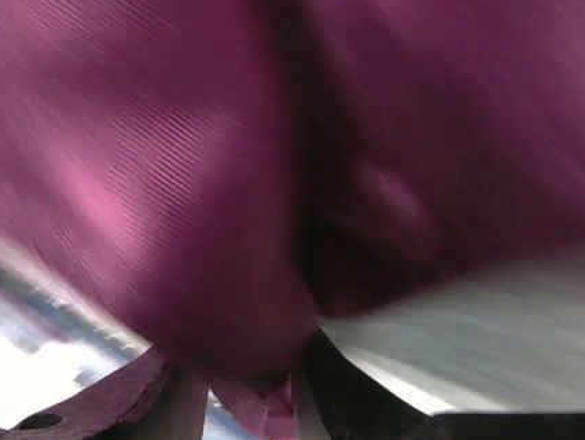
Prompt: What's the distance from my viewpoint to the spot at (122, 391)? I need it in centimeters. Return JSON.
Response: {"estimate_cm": 8.7}

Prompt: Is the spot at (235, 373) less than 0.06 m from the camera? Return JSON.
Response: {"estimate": false}

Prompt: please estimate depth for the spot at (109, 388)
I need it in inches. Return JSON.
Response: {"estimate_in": 3.5}

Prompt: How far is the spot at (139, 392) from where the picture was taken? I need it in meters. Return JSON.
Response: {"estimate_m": 0.086}

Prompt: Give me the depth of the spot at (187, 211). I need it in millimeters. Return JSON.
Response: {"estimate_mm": 102}

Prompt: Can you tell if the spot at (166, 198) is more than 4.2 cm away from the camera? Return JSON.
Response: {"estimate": true}

